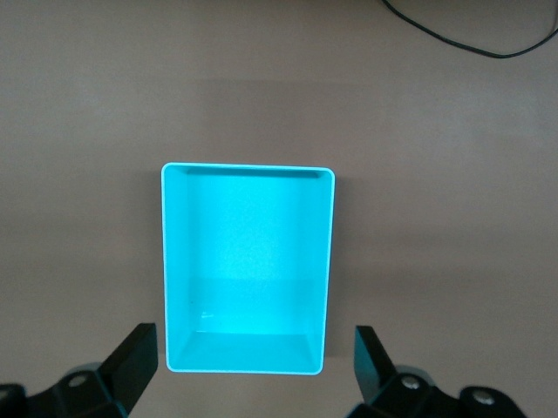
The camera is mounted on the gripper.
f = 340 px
Depth reading at the spot at pixel (394, 125)?
A: 11 inches B: 22 inches C: 44 inches
Answer: B
Depth reading at the spot at pixel (464, 16)?
A: 10 inches B: 21 inches
Answer: B
Depth reading at the spot at pixel (299, 48)?
A: 30 inches B: 21 inches
Answer: B
Depth reading at the spot at pixel (360, 50)?
A: 36 inches B: 21 inches
Answer: B
Depth reading at the spot at pixel (74, 163)?
A: 40 inches B: 6 inches C: 12 inches D: 22 inches
Answer: D
Depth reading at the spot at pixel (257, 334)?
A: 24 inches B: 12 inches
Answer: A
